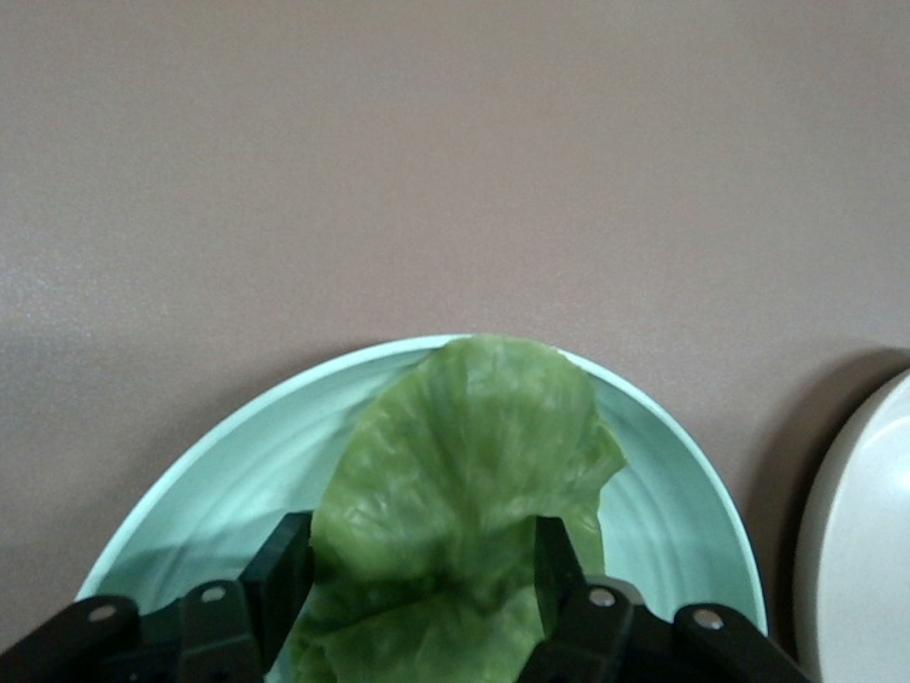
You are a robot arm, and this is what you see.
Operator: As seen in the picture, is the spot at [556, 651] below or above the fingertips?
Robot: Below
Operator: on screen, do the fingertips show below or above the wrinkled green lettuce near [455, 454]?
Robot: Below
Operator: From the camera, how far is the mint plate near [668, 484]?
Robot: Roughly 6.7 in
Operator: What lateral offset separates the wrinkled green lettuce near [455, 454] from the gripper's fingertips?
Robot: 0.4 in to the right
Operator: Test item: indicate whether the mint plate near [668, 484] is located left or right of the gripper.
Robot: Right
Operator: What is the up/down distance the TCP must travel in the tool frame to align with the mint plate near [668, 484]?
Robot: 0.7 in up
